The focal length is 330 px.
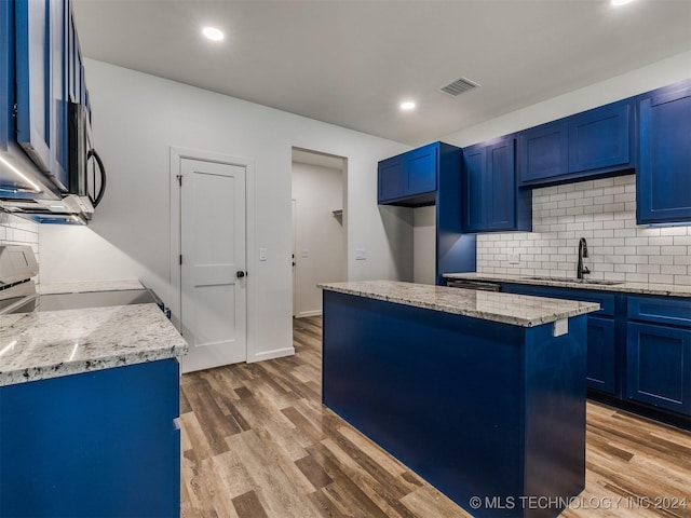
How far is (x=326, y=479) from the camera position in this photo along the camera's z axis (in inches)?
69.6

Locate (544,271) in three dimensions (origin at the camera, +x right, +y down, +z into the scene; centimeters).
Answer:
(215, 13, 359)

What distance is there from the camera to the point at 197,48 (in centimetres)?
266

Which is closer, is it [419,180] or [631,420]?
[631,420]

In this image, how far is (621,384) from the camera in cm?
251

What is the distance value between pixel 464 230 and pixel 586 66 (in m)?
1.86

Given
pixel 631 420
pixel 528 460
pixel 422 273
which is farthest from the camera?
pixel 422 273

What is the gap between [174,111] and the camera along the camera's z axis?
319 centimetres

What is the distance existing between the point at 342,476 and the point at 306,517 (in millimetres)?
314

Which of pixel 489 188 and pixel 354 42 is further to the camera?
pixel 489 188

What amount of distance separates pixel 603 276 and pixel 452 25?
2.58m

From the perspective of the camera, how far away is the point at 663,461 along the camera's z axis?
1.92 m

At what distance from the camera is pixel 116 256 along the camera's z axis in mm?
2908

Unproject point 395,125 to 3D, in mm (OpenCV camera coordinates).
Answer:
(648, -1722, 4301)

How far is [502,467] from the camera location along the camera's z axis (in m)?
1.42

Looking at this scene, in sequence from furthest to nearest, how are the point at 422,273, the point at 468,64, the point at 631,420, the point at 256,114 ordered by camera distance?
1. the point at 422,273
2. the point at 256,114
3. the point at 468,64
4. the point at 631,420

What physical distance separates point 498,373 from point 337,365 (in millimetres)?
1278

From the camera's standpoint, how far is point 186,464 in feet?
6.22

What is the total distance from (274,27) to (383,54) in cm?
89

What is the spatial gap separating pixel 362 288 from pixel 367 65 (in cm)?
201

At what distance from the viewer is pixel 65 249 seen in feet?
8.87

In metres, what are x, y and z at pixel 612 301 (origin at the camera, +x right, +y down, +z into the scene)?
(2.04, 0.33, 2.54)
